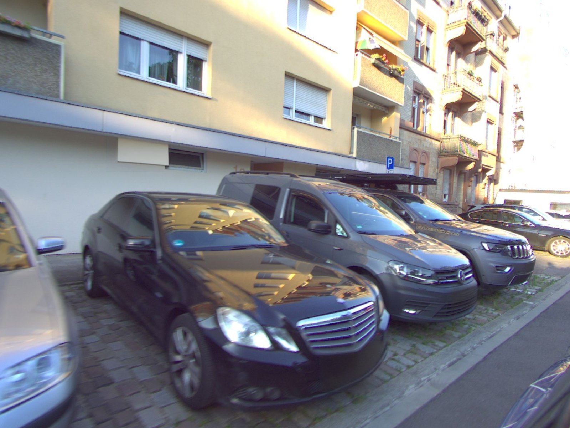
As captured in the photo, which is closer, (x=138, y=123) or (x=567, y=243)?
(x=138, y=123)

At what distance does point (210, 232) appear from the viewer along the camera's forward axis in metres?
4.68

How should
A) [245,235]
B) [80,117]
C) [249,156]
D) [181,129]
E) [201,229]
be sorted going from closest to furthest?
[245,235] < [201,229] < [80,117] < [181,129] < [249,156]

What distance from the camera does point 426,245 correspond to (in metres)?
4.53

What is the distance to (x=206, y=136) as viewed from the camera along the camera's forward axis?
8.51m

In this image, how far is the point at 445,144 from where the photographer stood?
65.2ft

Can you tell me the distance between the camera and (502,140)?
90.2 ft

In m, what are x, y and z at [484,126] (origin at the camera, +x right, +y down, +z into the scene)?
(12.24, -5.19, 22.77)

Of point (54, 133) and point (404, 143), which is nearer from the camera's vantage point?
point (54, 133)

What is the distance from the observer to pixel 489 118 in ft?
76.7

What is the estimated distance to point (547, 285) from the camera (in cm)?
754

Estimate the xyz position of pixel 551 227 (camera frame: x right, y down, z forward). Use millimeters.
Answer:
(9075, 454, 12865)

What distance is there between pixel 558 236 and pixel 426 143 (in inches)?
294

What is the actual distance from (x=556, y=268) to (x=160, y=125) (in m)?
10.6

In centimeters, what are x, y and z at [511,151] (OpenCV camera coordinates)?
(1673, -449, 2765)

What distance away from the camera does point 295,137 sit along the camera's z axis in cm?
1167

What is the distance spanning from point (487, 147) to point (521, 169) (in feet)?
33.7

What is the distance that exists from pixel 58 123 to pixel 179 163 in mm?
3116

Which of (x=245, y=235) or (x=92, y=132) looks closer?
(x=245, y=235)

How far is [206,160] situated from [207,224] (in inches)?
206

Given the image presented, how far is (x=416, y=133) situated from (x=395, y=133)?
2.28m

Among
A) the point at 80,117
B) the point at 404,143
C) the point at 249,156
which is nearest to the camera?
the point at 80,117

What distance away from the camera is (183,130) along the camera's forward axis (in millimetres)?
8094
